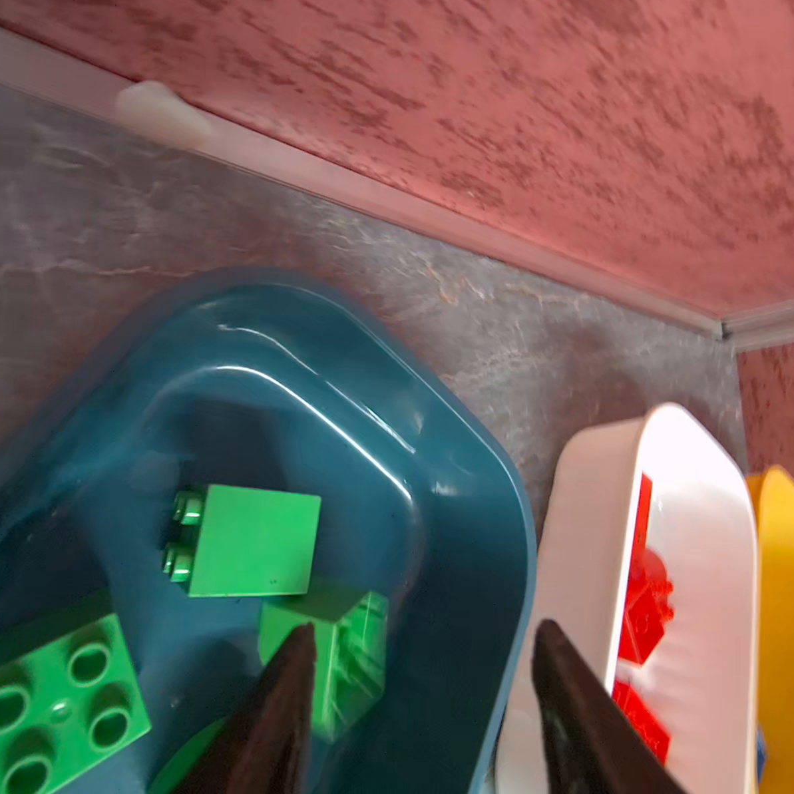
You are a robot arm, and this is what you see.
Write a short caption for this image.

Gripper over a tub of green toy bricks

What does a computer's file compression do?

It makes files take up less storage space by encoding their data more efficiently.

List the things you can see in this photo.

Teal tub, green bricks, white tub, red bricks, yellow container, dark gripper tips

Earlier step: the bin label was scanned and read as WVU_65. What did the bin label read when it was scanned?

WVU_65

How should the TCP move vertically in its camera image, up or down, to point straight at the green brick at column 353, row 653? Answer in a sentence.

Move the hand down.

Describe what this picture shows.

A gripper is above a teal tub holding green toy bricks, with a white tub of red bricks and something yellow to the right, on a grey marbled surface beside a reddish wall.

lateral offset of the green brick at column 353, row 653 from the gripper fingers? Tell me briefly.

Roughly 0.9 inches to the left.

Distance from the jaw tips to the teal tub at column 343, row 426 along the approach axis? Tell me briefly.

Roughly 4.3 inches.

